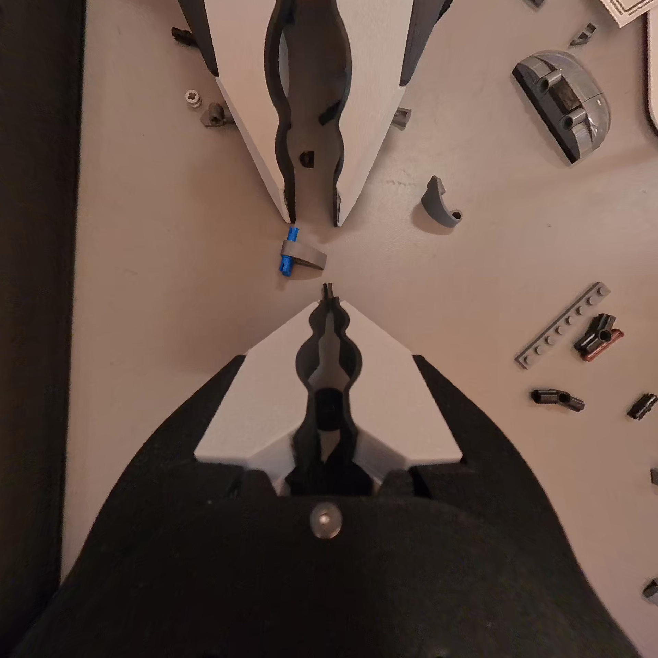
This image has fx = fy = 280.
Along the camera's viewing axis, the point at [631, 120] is 16.1 centimeters out.
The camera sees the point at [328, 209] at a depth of 15.9 centimeters.
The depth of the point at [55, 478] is 14.7 centimeters.
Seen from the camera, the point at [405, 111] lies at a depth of 15.7 centimeters.
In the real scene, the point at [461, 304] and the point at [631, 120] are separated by 14.8 centimeters, point to point.
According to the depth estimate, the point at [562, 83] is 14.9 centimeters from the camera.
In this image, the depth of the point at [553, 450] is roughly 15.4 centimeters.
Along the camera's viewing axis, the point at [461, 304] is 15.7 centimeters out.
